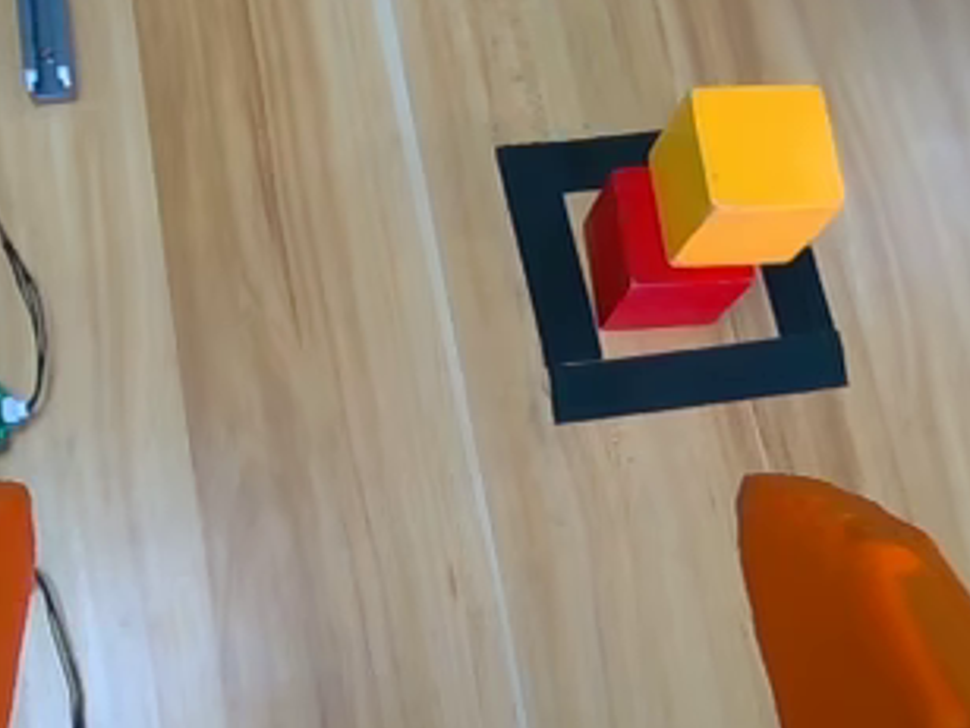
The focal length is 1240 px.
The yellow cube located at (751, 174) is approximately 0.053 m in width.
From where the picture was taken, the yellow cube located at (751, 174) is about 0.343 m away.
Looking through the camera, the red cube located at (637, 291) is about 0.386 m away.
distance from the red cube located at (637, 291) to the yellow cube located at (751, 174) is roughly 0.055 m
